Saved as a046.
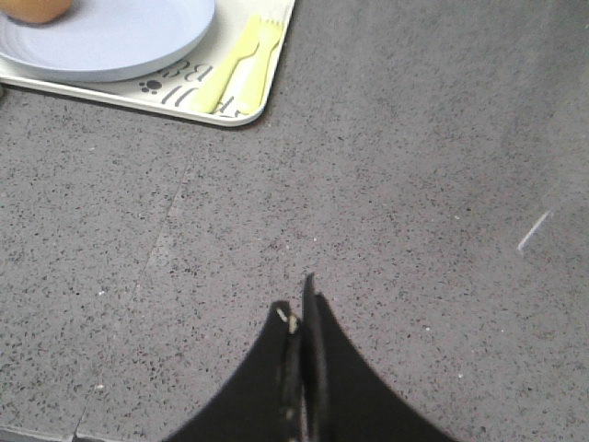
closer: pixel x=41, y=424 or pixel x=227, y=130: pixel x=41, y=424
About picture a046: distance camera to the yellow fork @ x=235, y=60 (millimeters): 456
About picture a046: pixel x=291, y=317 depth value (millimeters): 105
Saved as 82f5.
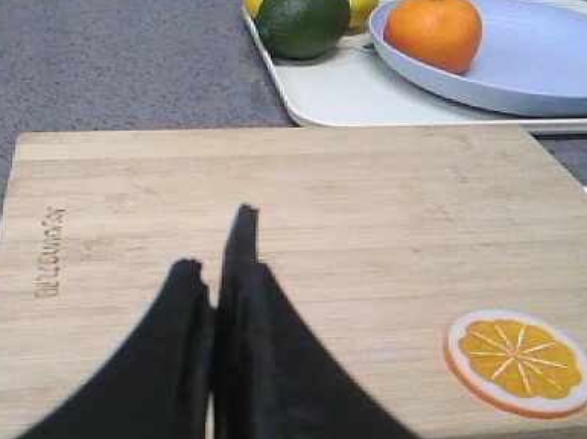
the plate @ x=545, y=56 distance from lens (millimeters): 670
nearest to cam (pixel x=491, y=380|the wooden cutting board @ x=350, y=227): pixel x=491, y=380
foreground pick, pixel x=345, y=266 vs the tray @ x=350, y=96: pixel x=345, y=266
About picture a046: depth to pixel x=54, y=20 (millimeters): 467
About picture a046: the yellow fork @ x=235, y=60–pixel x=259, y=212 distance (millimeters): 187
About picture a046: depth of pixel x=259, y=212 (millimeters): 351
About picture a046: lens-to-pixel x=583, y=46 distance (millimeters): 556
